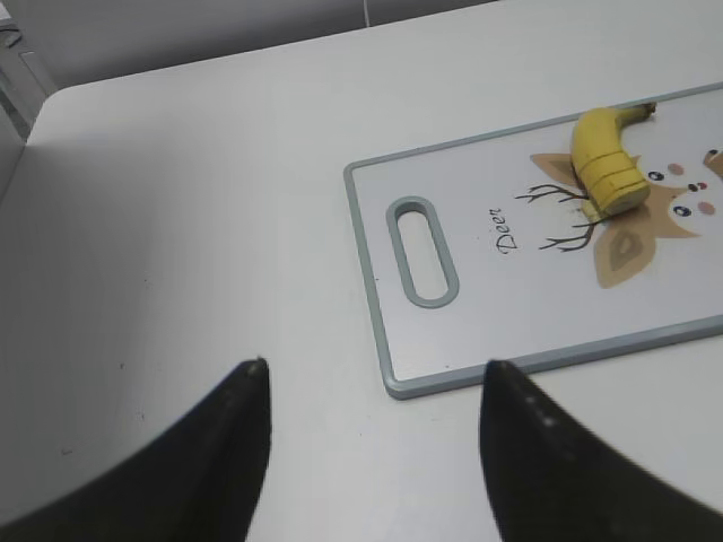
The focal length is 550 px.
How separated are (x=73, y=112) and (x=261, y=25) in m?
0.228

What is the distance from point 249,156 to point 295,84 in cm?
11.6

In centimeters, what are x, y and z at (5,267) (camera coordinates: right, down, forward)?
(-29.8, 1.0, 46.3)

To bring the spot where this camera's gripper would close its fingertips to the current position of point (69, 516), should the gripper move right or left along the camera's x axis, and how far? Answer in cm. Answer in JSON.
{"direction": "left", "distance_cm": 3.7}

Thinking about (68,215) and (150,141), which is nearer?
(68,215)

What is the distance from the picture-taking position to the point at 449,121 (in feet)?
1.709

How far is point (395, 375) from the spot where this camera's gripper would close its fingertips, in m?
0.244

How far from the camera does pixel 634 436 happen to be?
1.069 feet

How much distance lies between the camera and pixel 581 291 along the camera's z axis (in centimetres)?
38.4

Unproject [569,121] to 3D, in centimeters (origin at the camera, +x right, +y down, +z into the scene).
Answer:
(18.2, -11.9, 49.6)

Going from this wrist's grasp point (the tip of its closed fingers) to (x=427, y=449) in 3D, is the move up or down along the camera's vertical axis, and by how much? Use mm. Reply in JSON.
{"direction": "down", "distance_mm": 84}

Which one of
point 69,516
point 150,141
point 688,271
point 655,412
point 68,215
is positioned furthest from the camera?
point 150,141

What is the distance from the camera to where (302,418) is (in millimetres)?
353

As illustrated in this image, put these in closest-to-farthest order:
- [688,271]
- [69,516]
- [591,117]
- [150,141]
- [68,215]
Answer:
[69,516] → [688,271] → [591,117] → [68,215] → [150,141]

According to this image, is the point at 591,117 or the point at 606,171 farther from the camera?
the point at 591,117

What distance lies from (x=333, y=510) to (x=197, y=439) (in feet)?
0.852

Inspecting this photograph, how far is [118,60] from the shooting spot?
0.648 m

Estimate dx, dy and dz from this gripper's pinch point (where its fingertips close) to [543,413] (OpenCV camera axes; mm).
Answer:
(28, -6, -27)

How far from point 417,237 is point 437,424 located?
15.0 centimetres

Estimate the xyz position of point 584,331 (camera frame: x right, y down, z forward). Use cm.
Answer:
(14.4, 5.0, 36.6)

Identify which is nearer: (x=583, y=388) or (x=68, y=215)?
(x=583, y=388)

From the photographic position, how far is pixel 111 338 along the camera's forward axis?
1.335 feet

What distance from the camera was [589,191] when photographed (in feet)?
1.387

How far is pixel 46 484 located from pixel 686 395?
393mm

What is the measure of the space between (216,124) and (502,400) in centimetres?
51.2

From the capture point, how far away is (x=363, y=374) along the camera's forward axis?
0.368 meters

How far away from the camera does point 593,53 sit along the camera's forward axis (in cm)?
56.2
